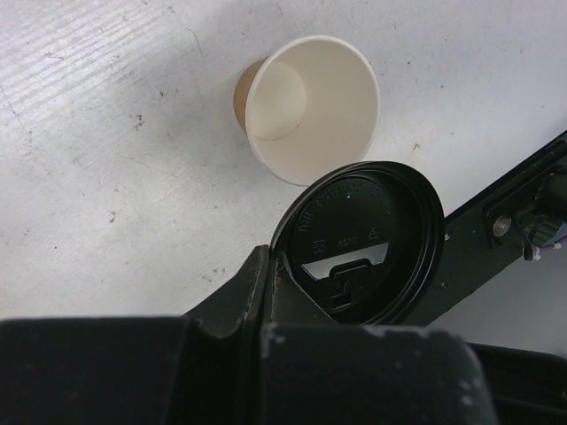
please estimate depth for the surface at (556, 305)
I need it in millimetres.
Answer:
587
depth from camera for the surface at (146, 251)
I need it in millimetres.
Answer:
298
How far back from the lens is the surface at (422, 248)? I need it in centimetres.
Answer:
17.5
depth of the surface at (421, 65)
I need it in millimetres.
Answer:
323
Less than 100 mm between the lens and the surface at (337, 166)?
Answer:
no
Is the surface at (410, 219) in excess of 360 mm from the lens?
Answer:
no
